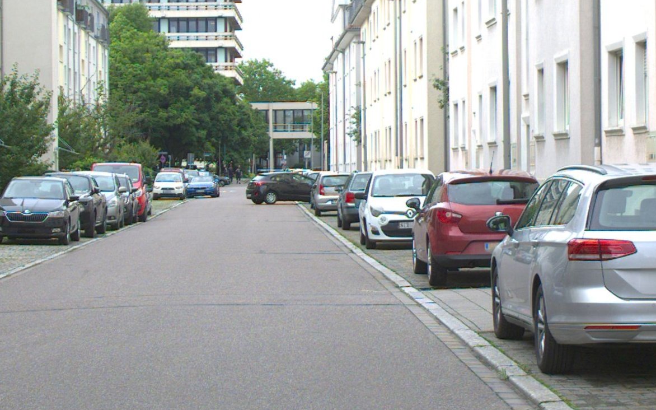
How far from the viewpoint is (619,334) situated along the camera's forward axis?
1256 centimetres

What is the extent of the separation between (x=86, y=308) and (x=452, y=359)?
6.04 metres

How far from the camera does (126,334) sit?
16781 millimetres

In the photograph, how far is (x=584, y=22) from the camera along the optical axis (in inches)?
1459

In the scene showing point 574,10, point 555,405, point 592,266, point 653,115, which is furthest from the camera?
point 574,10

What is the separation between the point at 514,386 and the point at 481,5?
4796 cm

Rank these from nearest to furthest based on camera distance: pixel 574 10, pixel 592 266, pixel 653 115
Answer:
pixel 592 266
pixel 653 115
pixel 574 10

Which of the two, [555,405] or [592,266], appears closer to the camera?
[555,405]

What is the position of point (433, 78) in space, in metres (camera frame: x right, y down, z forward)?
(4.08, -4.87, 74.49)

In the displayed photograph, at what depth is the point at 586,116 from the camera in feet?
121

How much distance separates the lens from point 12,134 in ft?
227

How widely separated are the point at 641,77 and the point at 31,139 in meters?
39.7

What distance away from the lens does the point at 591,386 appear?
12836 millimetres

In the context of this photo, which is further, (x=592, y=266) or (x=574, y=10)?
(x=574, y=10)

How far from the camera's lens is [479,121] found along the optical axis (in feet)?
198

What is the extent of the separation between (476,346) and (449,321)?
256cm

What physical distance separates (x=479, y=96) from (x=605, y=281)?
47.9 meters

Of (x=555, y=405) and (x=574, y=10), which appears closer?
(x=555, y=405)

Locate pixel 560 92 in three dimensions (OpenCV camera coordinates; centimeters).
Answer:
(498, -240, 4136)

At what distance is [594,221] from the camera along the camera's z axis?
1282 cm

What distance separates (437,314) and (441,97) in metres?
52.4

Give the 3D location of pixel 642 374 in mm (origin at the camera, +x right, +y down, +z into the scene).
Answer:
(2198, 1177, 13493)

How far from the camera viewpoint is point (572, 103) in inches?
1527
